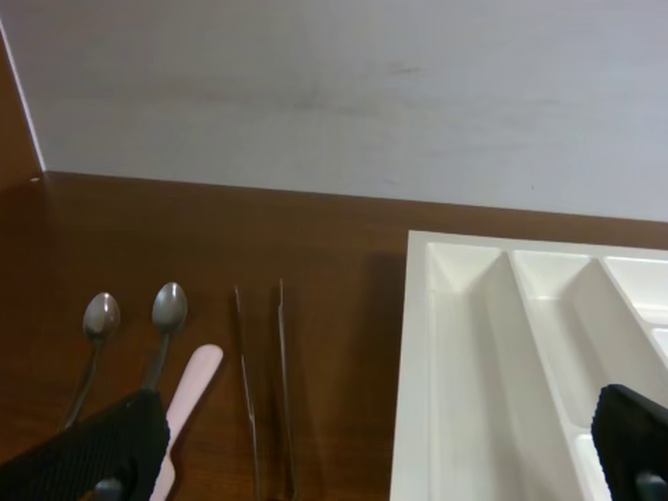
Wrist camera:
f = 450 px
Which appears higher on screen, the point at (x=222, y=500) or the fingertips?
the fingertips
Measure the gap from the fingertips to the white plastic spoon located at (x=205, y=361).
276 millimeters
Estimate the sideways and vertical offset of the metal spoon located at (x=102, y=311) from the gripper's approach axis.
left 228 millimeters and down 130 millimeters
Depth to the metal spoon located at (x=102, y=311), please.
362 millimeters
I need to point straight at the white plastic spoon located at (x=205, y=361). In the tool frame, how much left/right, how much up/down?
left 133 millimeters and down 147 millimeters
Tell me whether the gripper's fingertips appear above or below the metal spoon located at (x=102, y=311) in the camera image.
below
